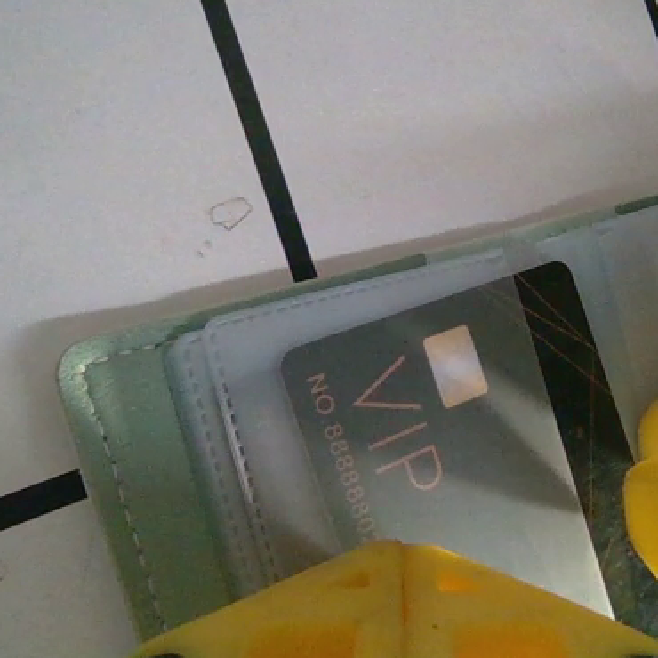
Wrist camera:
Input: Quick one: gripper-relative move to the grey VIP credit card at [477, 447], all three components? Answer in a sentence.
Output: That's 12 millimeters to the right, 9 millimeters up and 18 millimeters forward.
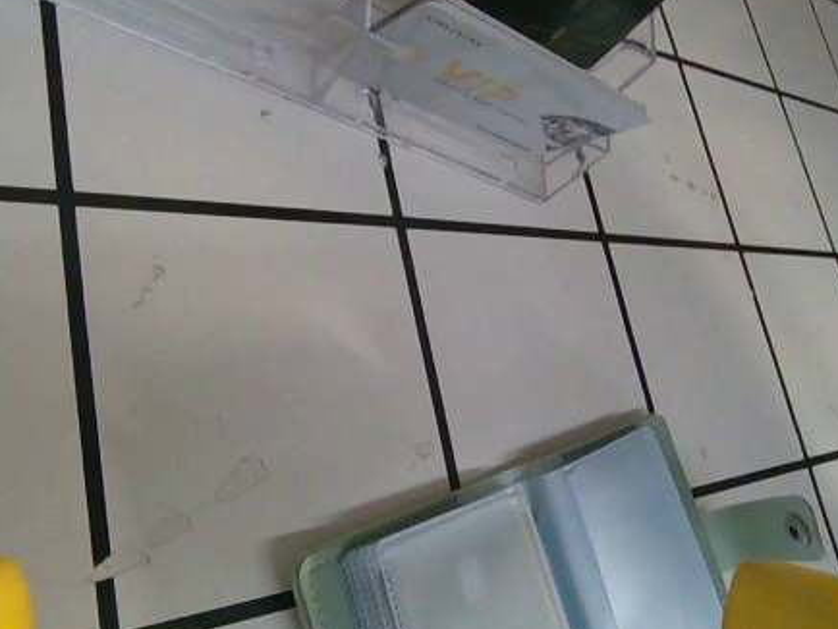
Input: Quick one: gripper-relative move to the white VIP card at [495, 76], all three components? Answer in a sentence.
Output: That's 36 millimeters to the right, 37 millimeters up and 165 millimeters forward.
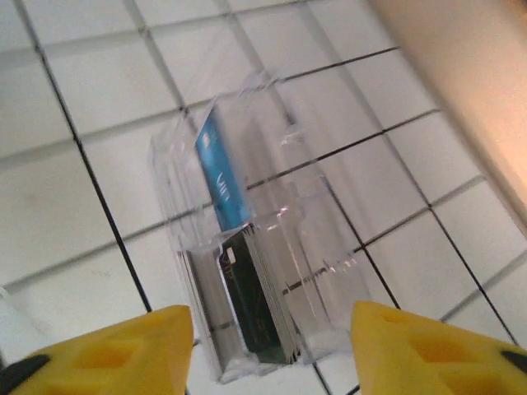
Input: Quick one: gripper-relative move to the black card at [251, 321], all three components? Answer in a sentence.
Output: That's 10 millimeters to the left, 97 millimeters down and 90 millimeters forward.
